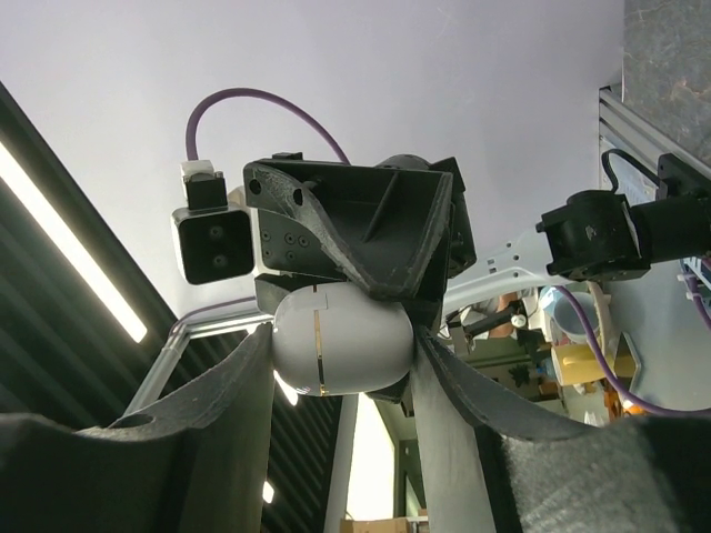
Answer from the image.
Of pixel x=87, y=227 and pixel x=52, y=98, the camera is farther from pixel x=87, y=227.
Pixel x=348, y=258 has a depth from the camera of 151 mm.
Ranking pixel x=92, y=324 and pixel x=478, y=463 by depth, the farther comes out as pixel x=92, y=324.
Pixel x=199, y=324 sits 992 mm from the camera.
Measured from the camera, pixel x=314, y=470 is 4174 mm away.
